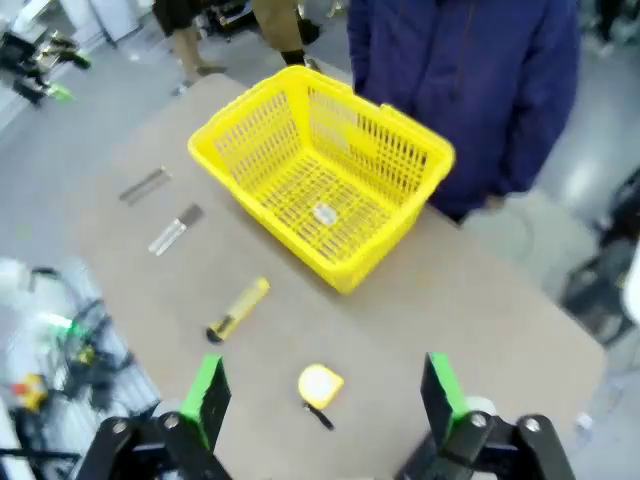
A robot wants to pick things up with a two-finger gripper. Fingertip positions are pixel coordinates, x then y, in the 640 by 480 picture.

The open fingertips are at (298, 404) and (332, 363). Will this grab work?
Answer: Yes

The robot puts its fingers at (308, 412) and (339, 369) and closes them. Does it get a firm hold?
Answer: Yes

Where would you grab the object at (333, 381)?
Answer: [[298, 370], [338, 402]]

